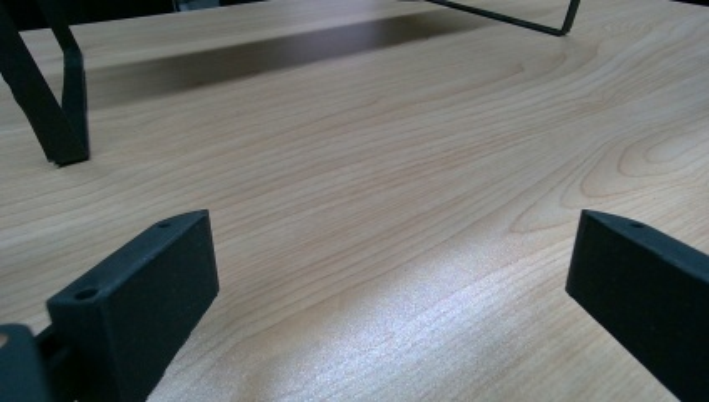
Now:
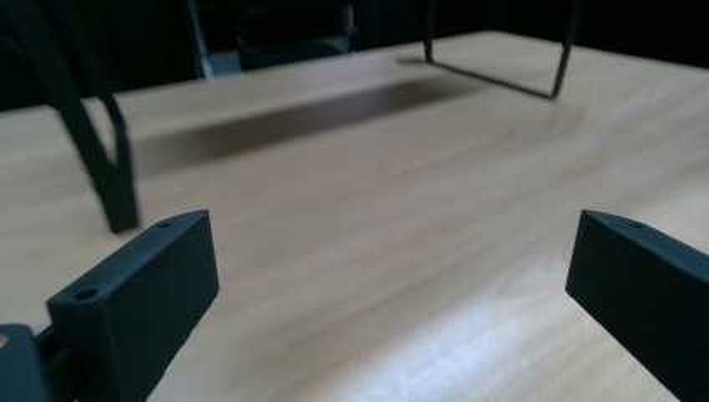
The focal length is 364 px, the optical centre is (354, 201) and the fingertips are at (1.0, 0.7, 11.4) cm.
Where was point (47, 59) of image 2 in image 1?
out of view
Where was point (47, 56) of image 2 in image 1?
out of view
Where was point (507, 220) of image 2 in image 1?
[517, 153]
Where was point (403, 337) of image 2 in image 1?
[398, 277]
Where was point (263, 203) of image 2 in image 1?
[237, 135]
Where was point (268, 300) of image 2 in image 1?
[240, 239]
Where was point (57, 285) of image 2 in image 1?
out of view
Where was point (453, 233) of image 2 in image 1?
[456, 167]
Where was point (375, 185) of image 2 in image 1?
[367, 118]
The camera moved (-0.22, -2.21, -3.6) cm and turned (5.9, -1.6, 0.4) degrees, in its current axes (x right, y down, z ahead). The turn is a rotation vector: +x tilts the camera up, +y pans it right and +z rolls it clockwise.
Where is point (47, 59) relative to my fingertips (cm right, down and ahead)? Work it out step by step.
Match in image 1: out of view, so can't triangulate
Depth by eye ≈ 22.6 cm
Right of the camera ≈ -19.3 cm
Down from the camera ≈ -8.9 cm
Offset = (right, down, depth) - fingertips = (-19.3, -8.9, 22.6) - (1.0, 0.7, 11.4) = (-20.3, -9.6, 11.2) cm
Between the fingers? no
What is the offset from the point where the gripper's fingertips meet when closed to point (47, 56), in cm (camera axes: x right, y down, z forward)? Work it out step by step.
Match in image 1: out of view, so can't triangulate
Depth by eye ≈ 22.5 cm
Right of the camera ≈ -19.2 cm
Down from the camera ≈ -9.1 cm
Offset = (right, down, depth) - fingertips = (-19.2, -9.1, 22.5) - (1.0, 0.7, 11.4) = (-20.2, -9.8, 11.1) cm
Between the fingers? no
